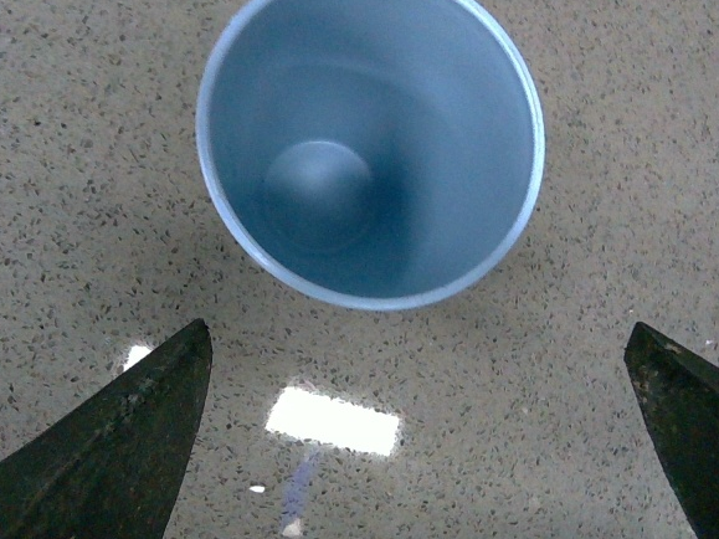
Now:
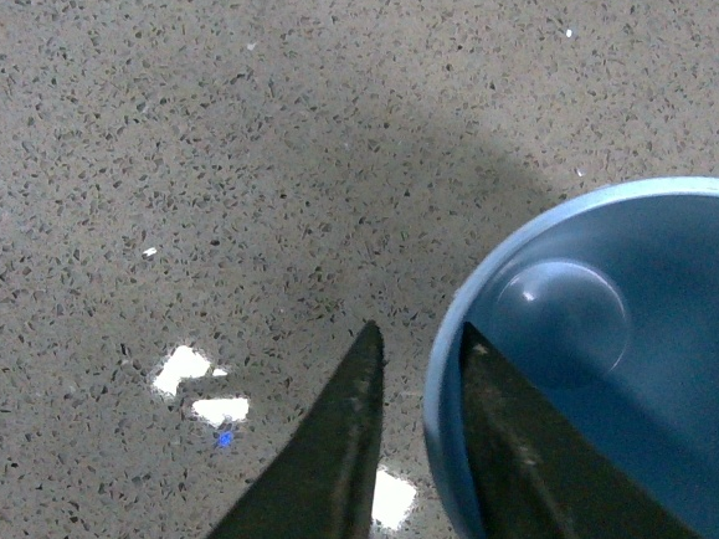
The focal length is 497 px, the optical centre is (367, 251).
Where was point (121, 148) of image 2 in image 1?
out of view
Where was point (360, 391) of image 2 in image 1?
on the gripper
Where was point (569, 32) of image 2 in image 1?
out of view
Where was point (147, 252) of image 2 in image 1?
out of view
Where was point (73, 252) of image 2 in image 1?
out of view
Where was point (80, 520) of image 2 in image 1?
out of view
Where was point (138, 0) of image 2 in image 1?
out of view
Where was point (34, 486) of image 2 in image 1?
out of view
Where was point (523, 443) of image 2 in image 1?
on the gripper
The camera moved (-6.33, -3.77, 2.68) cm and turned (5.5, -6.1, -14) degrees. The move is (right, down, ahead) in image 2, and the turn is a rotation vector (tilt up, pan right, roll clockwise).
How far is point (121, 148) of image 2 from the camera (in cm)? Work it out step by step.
In image 1: out of view, so can't triangulate
Depth ≈ 16.7 cm
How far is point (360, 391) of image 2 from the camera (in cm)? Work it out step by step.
In image 1: it moves with the camera, so can't triangulate
Depth ≈ 7.7 cm
